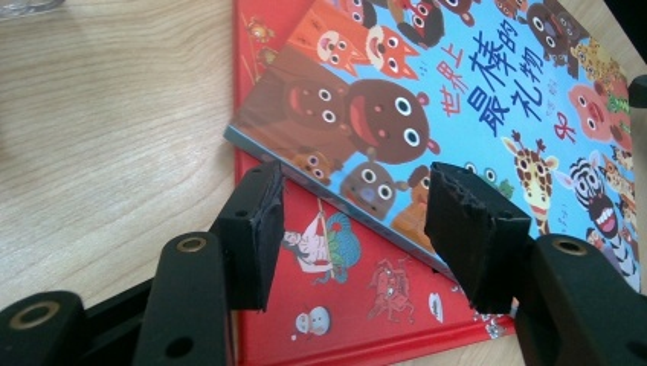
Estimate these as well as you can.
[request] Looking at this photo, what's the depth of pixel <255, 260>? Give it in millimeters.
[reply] 74 mm
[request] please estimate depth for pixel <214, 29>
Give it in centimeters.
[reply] 14.9 cm
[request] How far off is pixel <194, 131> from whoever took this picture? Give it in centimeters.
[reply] 13.2 cm
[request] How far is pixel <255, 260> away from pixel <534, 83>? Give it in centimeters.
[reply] 23.0 cm
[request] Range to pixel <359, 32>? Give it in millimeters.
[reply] 159 mm
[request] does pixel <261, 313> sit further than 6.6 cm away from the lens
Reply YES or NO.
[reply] YES
